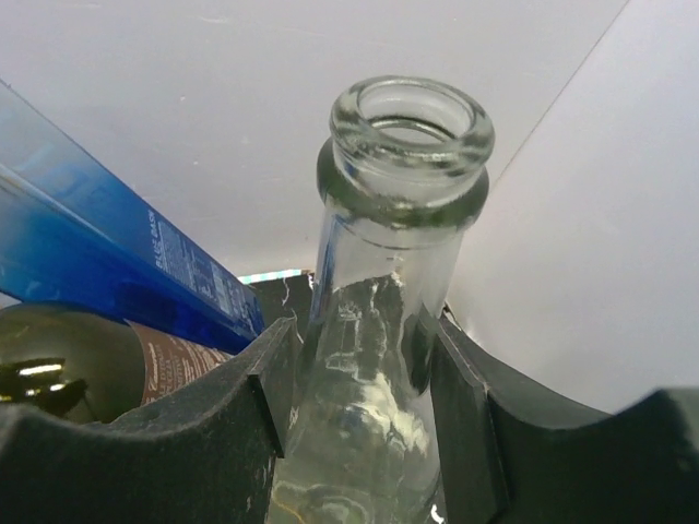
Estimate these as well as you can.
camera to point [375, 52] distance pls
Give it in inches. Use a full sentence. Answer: Looking through the camera, point [375, 52] is about 12.6 in away.
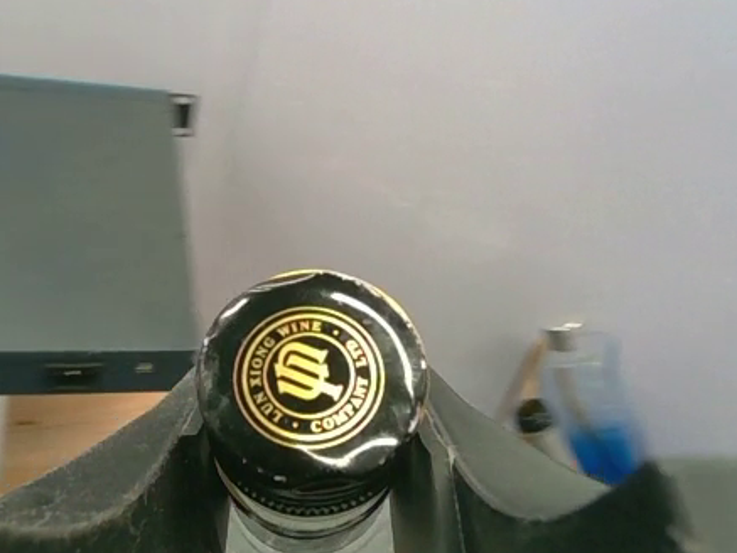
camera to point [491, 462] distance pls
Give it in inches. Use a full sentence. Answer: Looking through the camera, point [491, 462] is about 3.4 in away.
